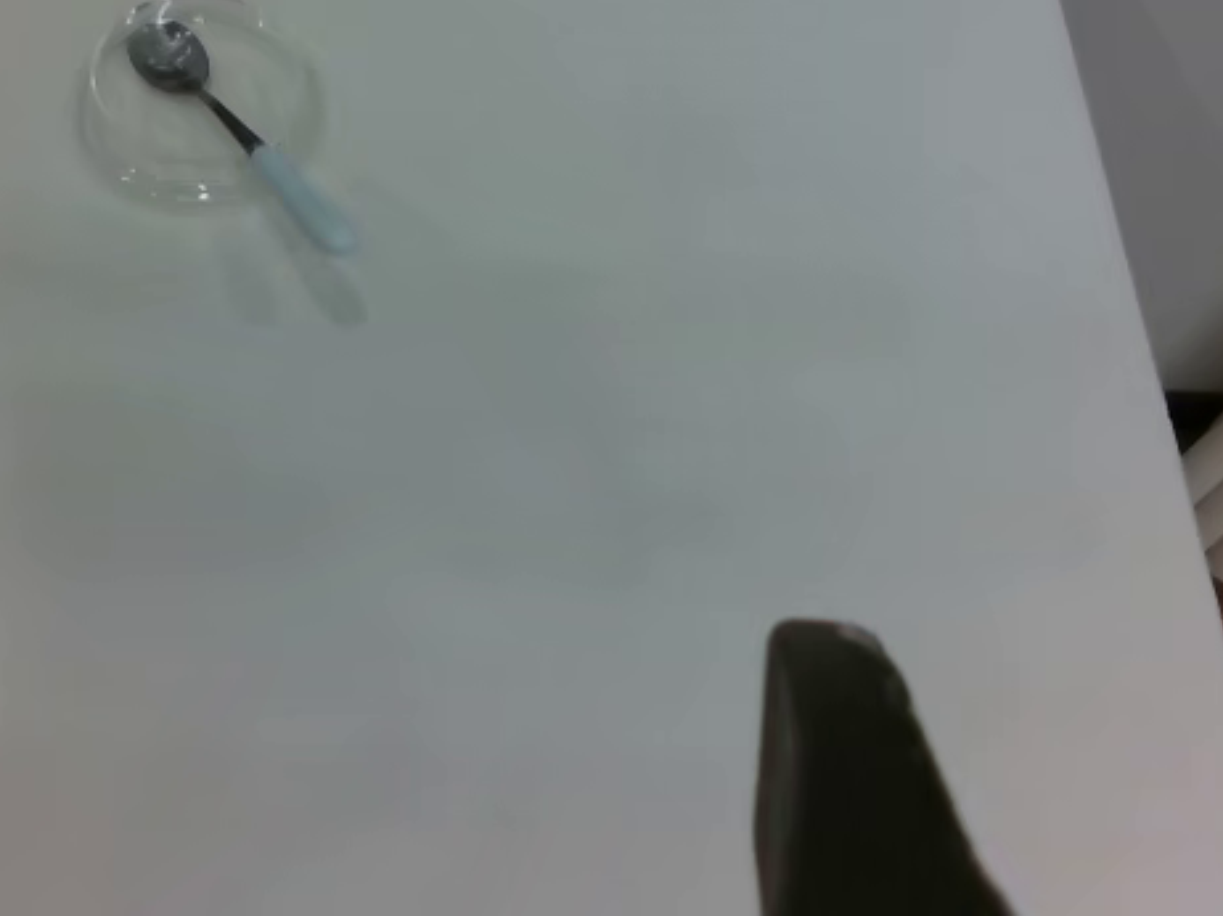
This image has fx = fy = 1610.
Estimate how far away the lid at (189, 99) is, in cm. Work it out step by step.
Physical size ≈ 8.2 cm
Opposite edges: (83, 99), (316, 99)
Size in pixels = 316 − 83 = 233 px
Distance = focal length × physical size / size in pixels = 1610 × 8.2 / 233 = 56.7 cm
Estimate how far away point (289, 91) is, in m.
0.576
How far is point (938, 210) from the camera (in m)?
0.567
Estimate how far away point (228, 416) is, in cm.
50.8
